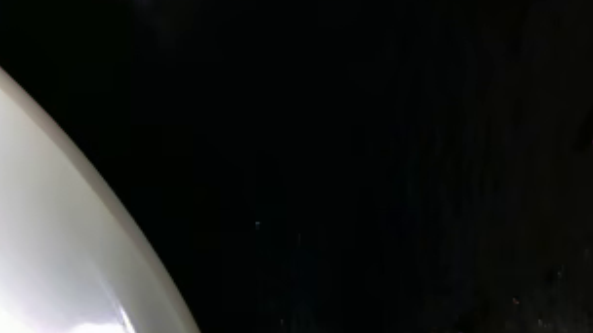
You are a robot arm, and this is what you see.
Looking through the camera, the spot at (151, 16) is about 7.9 cm away.
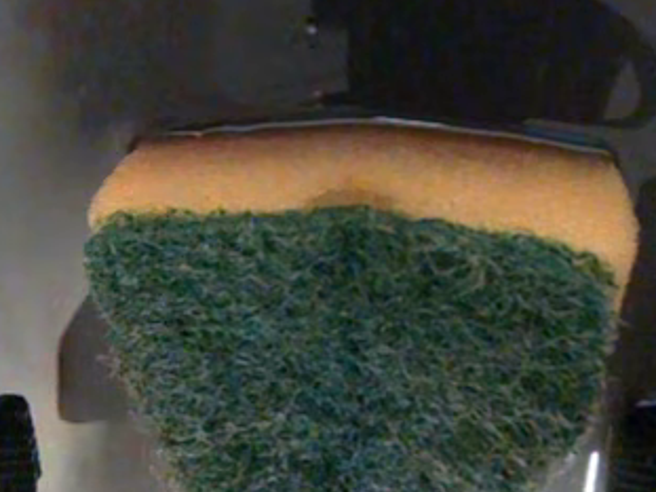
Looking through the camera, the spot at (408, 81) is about 8.2 cm away.
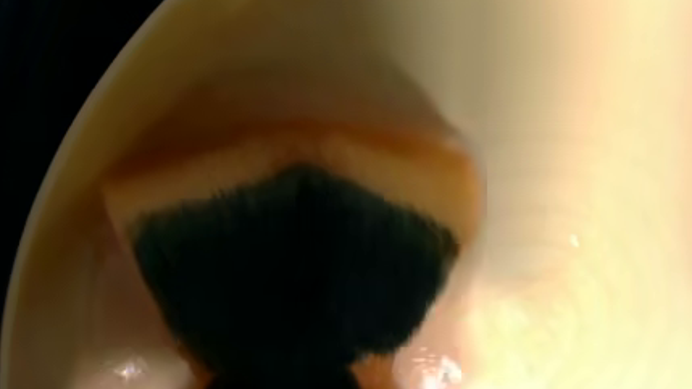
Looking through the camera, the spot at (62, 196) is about 7.4 cm away.
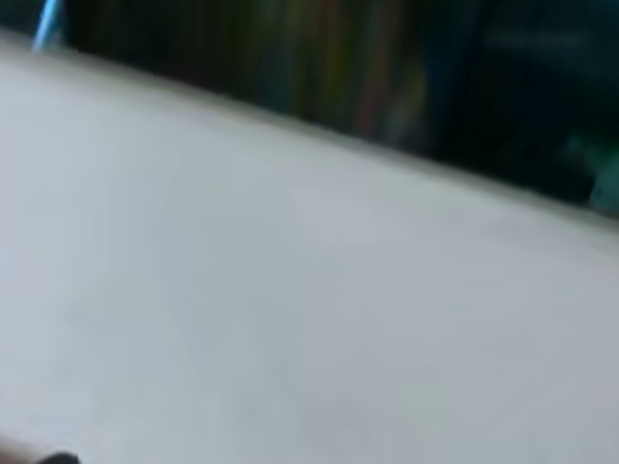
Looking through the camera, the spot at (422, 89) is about 65.1 cm away.
